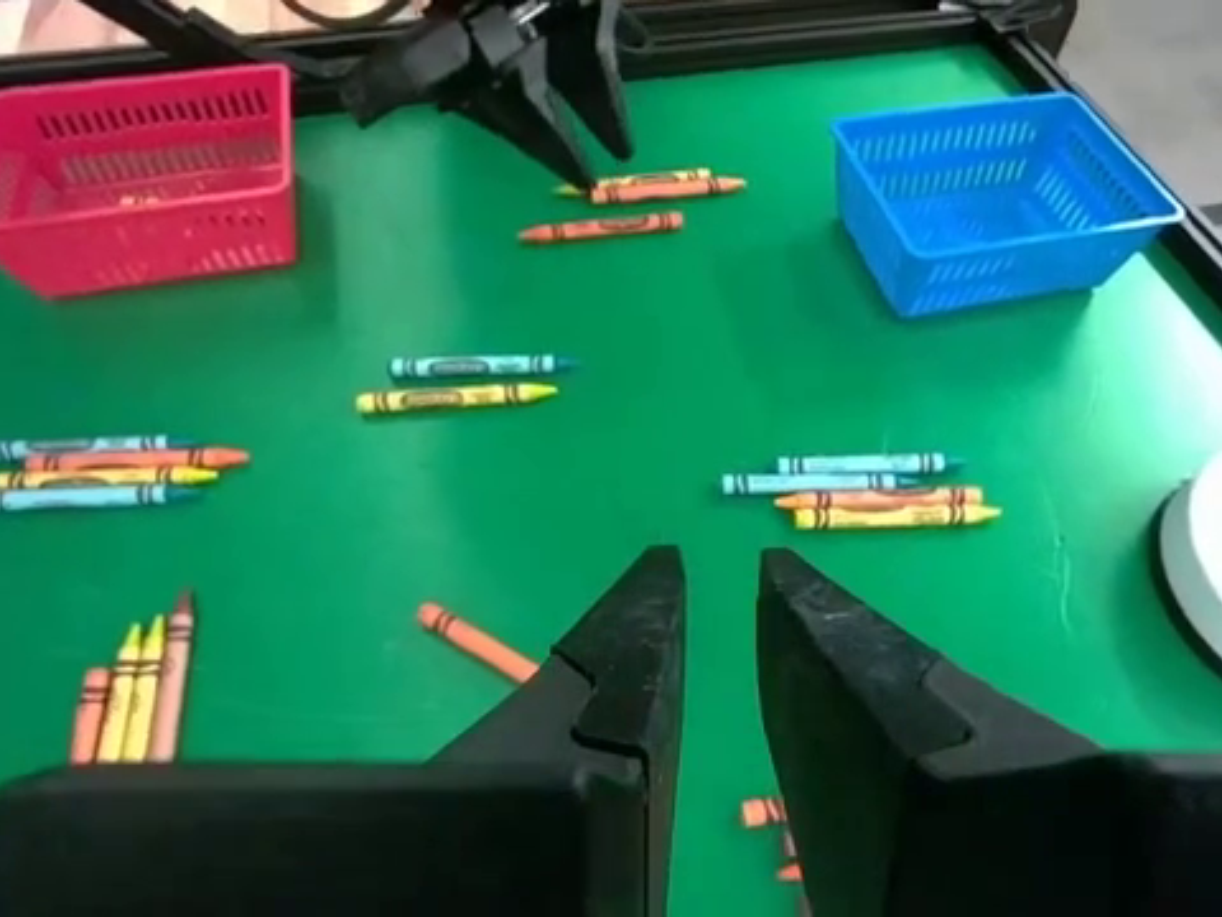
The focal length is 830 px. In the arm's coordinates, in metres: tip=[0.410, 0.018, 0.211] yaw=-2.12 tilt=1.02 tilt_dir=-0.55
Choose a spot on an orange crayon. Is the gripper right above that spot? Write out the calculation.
Orange crayon: at (439, 620)
Spot straight below the gripper: (685, 894)
Error right in the picture ≈ -0.096 m
Error up in the picture ≈ 0.095 m
Picture right, in the arm's axes = (cos(yaw), sin(yaw)) = (cos(-2.12), sin(-2.12)) = (-0.522, -0.853)
Picture up, in the arm's axes = (-sin(yaw), cos(yaw)) = (0.853, -0.522)
Move = error right * picture right + error up * picture up = -0.096 * (-0.522, -0.853) + 0.095 * (0.853, -0.522) = (0.131, 0.032) m
Goal = tip + move = (0.410, 0.018) + (0.131, 0.032) = (0.541, 0.050) m
Distance to move = sqrt(0.131^2 + 0.032^2) = 0.135 m
Lined up (within 0.02 m)? 0.135 >= 0.02, so no
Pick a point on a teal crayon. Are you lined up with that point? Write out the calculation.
Teal crayon: at (54, 497)
Spot straight below the gripper: (685, 894)
Error right in the picture ≈ -0.266 m
Error up in the picture ≈ 0.145 m
Picture right, in the arm's axes = (cos(yaw), sin(yaw)) = (cos(-2.12), sin(-2.12)) = (-0.522, -0.853)
Picture up, in the arm's axes = (-sin(yaw), cos(yaw)) = (0.853, -0.522)
Move = error right * picture right + error up * picture up = -0.266 * (-0.522, -0.853) + 0.145 * (0.853, -0.522) = (0.263, 0.151) m
Goal = tip + move = (0.410, 0.018) + (0.263, 0.151) = (0.673, 0.169) m
Distance to move = sqrt(0.263^2 + 0.151^2) = 0.303 m
Lined up (within 0.02 m)? 0.303 >= 0.02, so no
